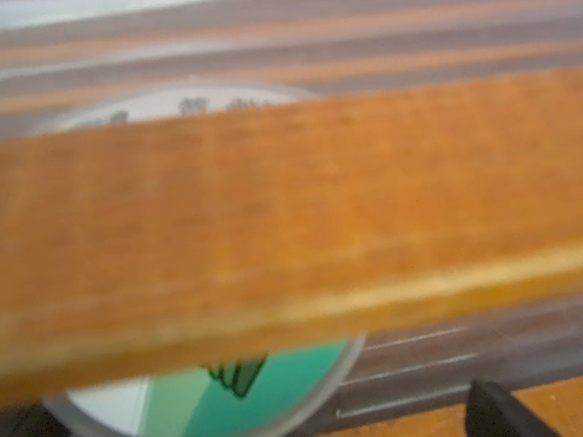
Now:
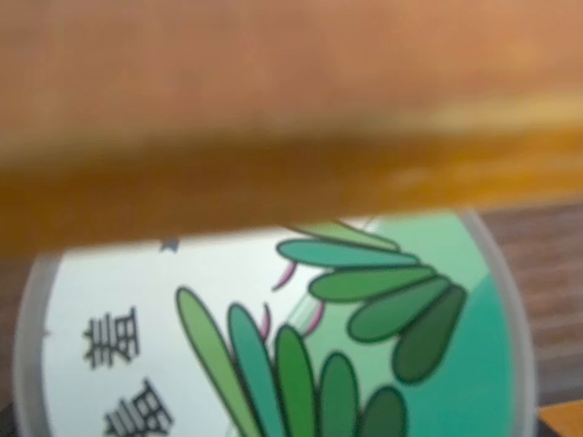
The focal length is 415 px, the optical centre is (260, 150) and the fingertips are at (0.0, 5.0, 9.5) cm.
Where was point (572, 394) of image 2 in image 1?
[536, 380]
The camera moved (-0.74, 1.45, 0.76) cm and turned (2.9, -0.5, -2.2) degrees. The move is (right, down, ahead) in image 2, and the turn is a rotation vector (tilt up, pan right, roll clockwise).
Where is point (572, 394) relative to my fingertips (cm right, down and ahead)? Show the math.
Same point in image 1: (536, 380)
Lens distortion: small
Without the rotation = (536, 380) rotated by (-2.9, 0.5, 2.2) degrees = (540, 421)
Shift in x = 540 − 572 = -32 px
Pixels from centre = 540 − 260 = 280 px
Depth = (focal length × move right − pixels from centre × move ahead) ÷ shift = (415 × (-0.74) − 280 × 0.76) ÷ (-32) = (-307.1 − 212.8) ÷ (-32) = -519.9 ÷ (-32) = 16.2 cm
Right of the camera ≈ 12.2 cm
Down from the camera ≈ 8.9 cm
From the fingertips = (right, down, depth) − fingertips = (12.2, 8.9, 16.2) − (0.0, 5.0, 9.5) = (12.2, 3.9, 6.7) cm
Between the fingers? no
